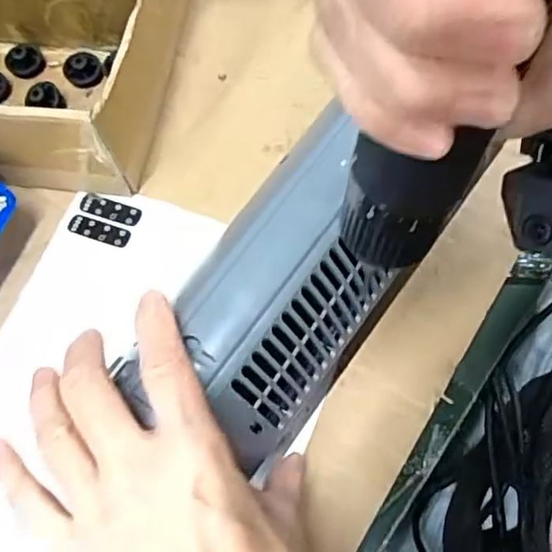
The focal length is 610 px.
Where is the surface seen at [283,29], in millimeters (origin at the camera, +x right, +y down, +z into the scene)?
(6, -157, 418)

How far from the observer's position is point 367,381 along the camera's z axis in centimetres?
31.8

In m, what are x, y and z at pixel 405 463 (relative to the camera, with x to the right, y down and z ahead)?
(0.067, 0.098, 0.305)

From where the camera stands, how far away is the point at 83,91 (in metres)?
0.410

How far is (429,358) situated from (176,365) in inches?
5.97

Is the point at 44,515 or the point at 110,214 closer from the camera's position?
the point at 44,515

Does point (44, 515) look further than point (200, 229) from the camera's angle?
No

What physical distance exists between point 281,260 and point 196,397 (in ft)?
0.254

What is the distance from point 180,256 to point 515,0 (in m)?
0.266

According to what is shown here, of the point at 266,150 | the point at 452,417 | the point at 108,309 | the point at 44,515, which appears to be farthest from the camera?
the point at 266,150

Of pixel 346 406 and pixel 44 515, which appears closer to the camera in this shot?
pixel 44 515

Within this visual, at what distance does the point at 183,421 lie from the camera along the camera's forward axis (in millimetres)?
213

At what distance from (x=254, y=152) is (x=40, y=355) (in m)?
0.173

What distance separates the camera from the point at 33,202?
0.381m

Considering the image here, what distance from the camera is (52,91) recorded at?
403 mm

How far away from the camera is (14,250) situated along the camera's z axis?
373 mm

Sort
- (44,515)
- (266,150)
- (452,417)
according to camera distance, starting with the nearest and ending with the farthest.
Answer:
1. (44,515)
2. (452,417)
3. (266,150)

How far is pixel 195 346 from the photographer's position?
25.4 centimetres

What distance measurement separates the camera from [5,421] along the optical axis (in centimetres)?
32.6

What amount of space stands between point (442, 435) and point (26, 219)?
0.270 metres

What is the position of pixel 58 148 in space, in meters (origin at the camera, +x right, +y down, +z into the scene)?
(-0.117, -0.066, 0.348)

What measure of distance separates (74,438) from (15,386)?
132 mm

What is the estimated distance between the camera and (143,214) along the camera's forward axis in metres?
0.371
